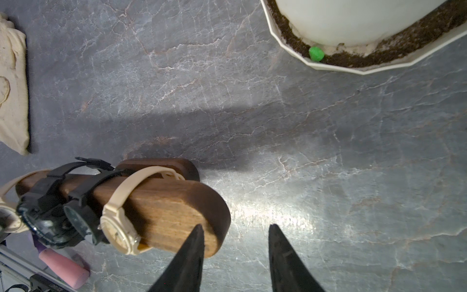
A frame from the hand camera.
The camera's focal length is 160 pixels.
Which way should you move, and how far in each direction, so you point directly at the brown wooden stand at pixel 166,206?
A: 4.3 cm to the left, 1.0 cm up
B: 4.3 cm to the right, 1.0 cm up
Answer: A: 4.3 cm to the left, 1.0 cm up
Quick check: the cream watch at pixel 115,225 or the small green ball, which is closer to the claw?
A: the cream watch
B: the small green ball
Answer: A: the cream watch
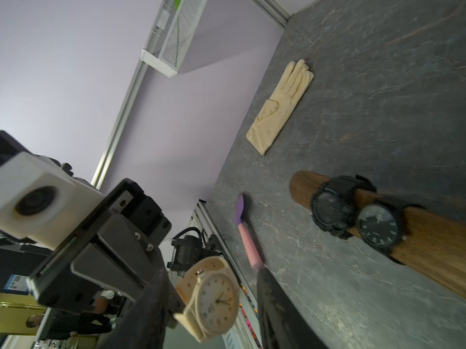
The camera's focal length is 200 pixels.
Which way should you move, and how far in each direction, so you point directly at the cream watch at pixel 208,286?
A: 0.2 cm to the left, 2.5 cm down
B: 0.2 cm to the left, 2.5 cm up
Answer: A: 0.2 cm to the left, 2.5 cm down
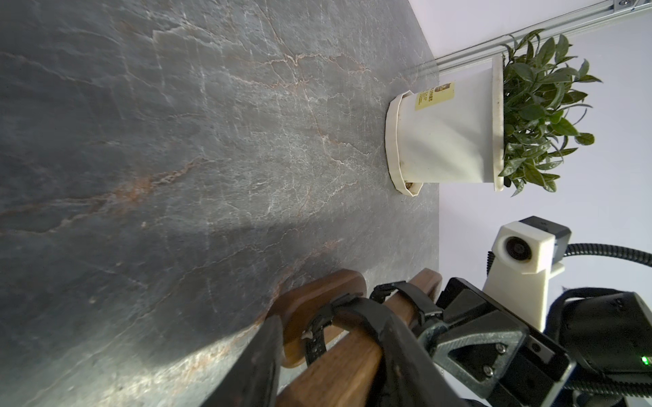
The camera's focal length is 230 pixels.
Which way should you move, and how far in each direction, so you point directly at the white pot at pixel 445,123?
A: 15.1 cm to the right, 3.8 cm down
B: 15.1 cm to the left, 3.8 cm up
C: 15.1 cm to the right, 3.8 cm up
D: 15.1 cm to the left, 3.8 cm down
Answer: C: 15.1 cm to the right, 3.8 cm up
